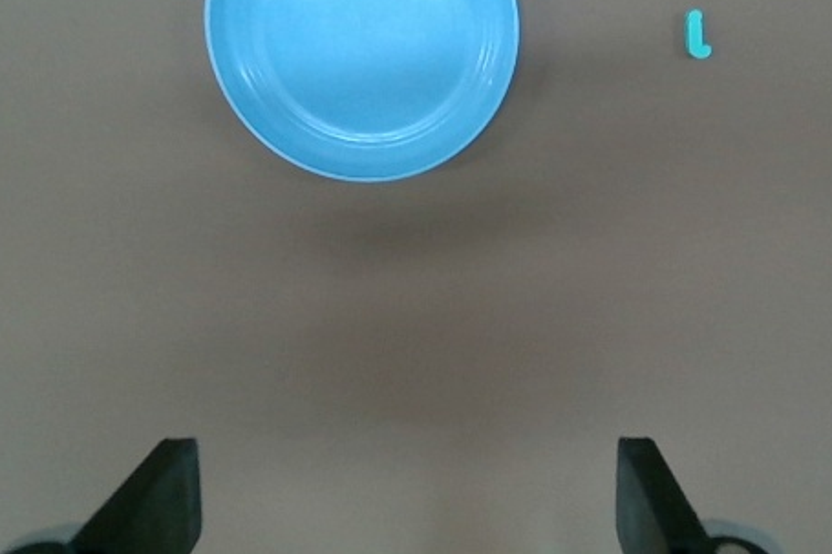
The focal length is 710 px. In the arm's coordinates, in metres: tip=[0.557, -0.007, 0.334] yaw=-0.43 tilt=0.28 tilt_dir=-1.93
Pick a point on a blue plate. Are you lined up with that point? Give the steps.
Blue plate: at (362, 11)
Where the gripper would land: (428, 97)
Offset right in the picture ≈ -0.042 m
Offset up in the picture ≈ 0.058 m
Picture right, in the arm's axes = (cos(yaw), sin(yaw)) = (cos(-0.43), sin(-0.43)) = (0.909, -0.417)
Picture up, in the arm's axes = (-sin(yaw), cos(yaw)) = (0.417, 0.909)
Move = offset right × picture right + offset up × picture up = -0.042 × (0.909, -0.417) + 0.058 × (0.417, 0.909) = (-0.014, 0.070) m
New position = tip + move = (0.557, -0.007) + (-0.014, 0.070) = (0.543, 0.063) m
Length of the move = √((-0.014)² + 0.070²) = 0.071 m
Lined up (within 0.02 m)? 0.071 ≥ 0.02, so no
